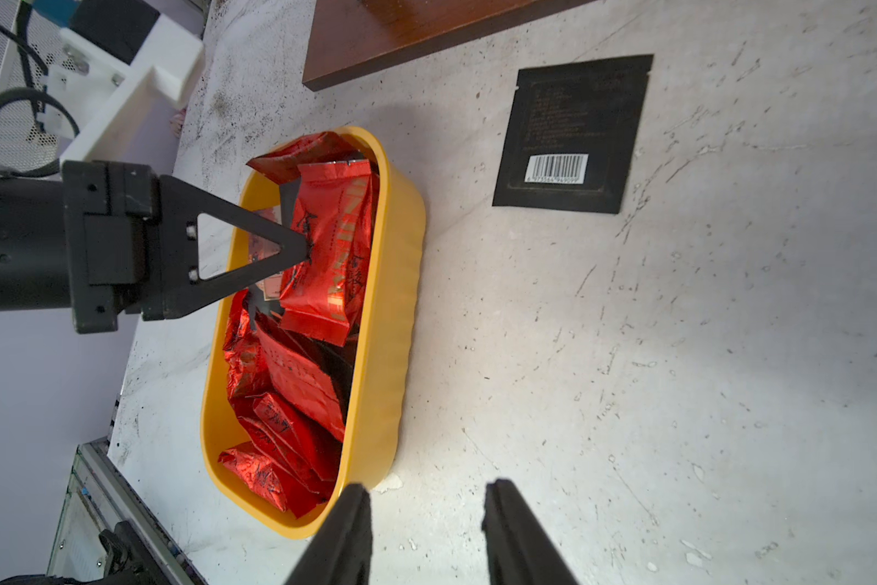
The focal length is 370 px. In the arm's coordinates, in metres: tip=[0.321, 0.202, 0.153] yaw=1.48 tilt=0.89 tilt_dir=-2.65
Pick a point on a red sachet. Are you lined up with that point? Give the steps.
Red sachet: at (322, 292)
Spot straight below the gripper: (563, 443)
Offset right in the image ≈ -0.111 m
Offset up in the image ≈ 0.077 m
Image right, in the arm's axes = (cos(yaw), sin(yaw)) = (cos(1.48), sin(1.48)) = (0.091, 0.996)
Image up, in the arm's axes = (-sin(yaw), cos(yaw)) = (-0.996, 0.091)
Move = offset right · image right + offset up · image up = -0.111 · (0.091, 0.996) + 0.077 · (-0.996, 0.091) = (-0.087, -0.104) m
Target = tip + move = (0.321, 0.202) + (-0.087, -0.104) = (0.234, 0.098) m
Distance to move = √((-0.087)² + (-0.104)²) = 0.136 m
Lined up (within 0.02 m)? 0.136 ≥ 0.02, so no
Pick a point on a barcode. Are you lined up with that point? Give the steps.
Barcode: at (553, 168)
Spot straight below the gripper: (563, 443)
Offset right in the image ≈ 0.008 m (measured parallel to the ground, though from here the point appears left of the landing spot)
Offset up in the image ≈ 0.149 m
Image right, in the arm's axes = (cos(yaw), sin(yaw)) = (cos(1.48), sin(1.48)) = (0.091, 0.996)
Image up, in the arm's axes = (-sin(yaw), cos(yaw)) = (-0.996, 0.091)
Move = offset right · image right + offset up · image up = 0.008 · (0.091, 0.996) + 0.149 · (-0.996, 0.091) = (-0.148, 0.022) m
Target = tip + move = (0.321, 0.202) + (-0.148, 0.022) = (0.173, 0.224) m
Distance to move = √((-0.148)² + 0.022²) = 0.150 m
Lined up (within 0.02 m)? 0.150 ≥ 0.02, so no
